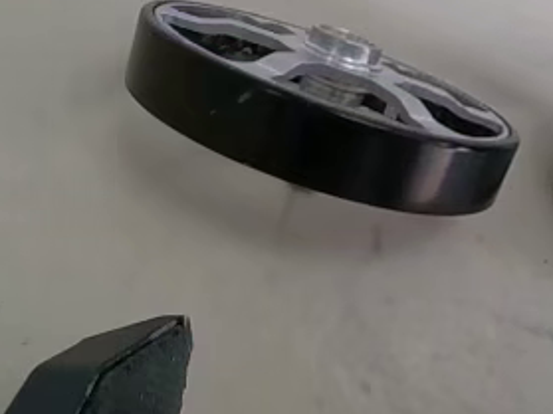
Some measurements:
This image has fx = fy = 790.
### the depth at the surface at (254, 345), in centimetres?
13.0 centimetres.

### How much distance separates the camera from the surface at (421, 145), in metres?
0.127 metres.

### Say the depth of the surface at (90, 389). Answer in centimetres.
7.4 centimetres.

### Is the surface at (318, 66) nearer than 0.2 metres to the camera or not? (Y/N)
Y.

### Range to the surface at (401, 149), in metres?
0.126 metres.

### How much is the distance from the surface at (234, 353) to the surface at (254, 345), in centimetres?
0.4 centimetres.

